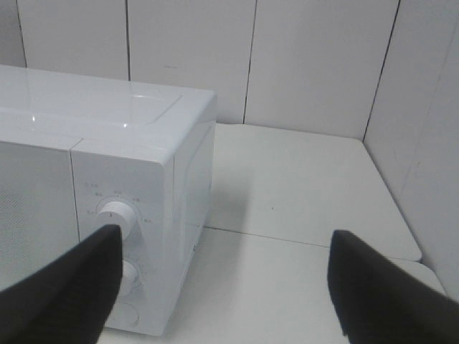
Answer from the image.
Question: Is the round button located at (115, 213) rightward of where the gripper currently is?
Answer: No.

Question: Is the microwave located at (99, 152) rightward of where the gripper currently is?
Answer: No.

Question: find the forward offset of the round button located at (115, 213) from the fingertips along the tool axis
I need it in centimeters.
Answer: Depth-wise, along the approach, the round button located at (115, 213) lies in front of the fingers by 21.1cm.

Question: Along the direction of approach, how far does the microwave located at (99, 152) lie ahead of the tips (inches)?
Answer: Depth-wise, along the approach, the microwave located at (99, 152) lies in front of the fingers by 9.0in.

